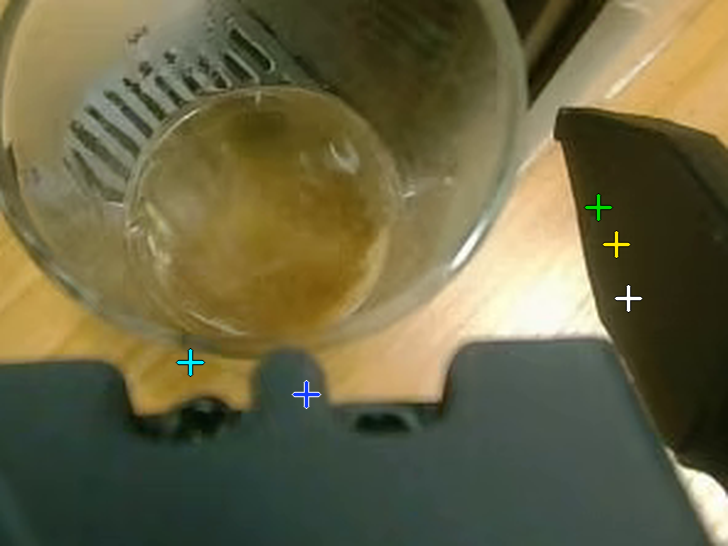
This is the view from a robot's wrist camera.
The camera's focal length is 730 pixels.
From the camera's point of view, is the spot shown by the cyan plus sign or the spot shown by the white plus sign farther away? The spot shown by the cyan plus sign
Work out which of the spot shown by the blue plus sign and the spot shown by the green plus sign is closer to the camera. The spot shown by the blue plus sign
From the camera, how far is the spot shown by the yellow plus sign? 10.7 centimetres
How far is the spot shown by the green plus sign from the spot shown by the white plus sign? 1.5 centimetres
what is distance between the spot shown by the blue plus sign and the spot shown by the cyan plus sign 14.0 centimetres
